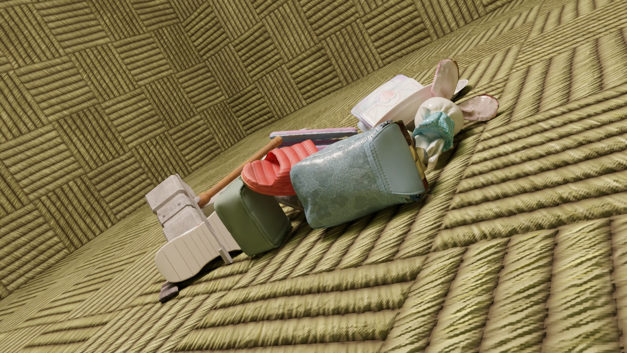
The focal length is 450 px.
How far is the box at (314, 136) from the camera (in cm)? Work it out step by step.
Edge pixels: (269, 137), (357, 133)
Physical size ≈ 21.5 cm
Size in the image = √((357 - 269)² + (137 - 133)²) = 88 px
Distance = focal length × physical size / size in the image = 450 × 21.5 / 88 = 109.9 cm
